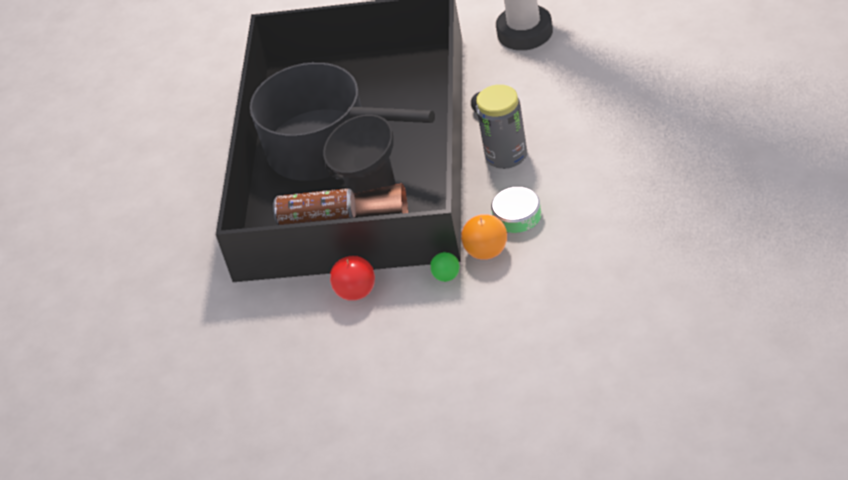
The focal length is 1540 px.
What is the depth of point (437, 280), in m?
2.603
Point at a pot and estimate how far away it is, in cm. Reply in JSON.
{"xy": [311, 110], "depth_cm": 295.0}
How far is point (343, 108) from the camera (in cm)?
292.8
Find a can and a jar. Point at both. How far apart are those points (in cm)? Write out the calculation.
Can: pixel (517, 209), depth ≈ 264.1 cm
Jar: pixel (501, 126), depth ≈ 268.6 cm
Difference across the image ≈ 14.8 cm
Depth difference = 268.6 - 264.1 = 4.5 cm
Straight-line distance = √(difference across the image² + depth difference²) = √(14.8² + 4.5²) = 15.5 cm
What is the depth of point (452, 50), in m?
2.832
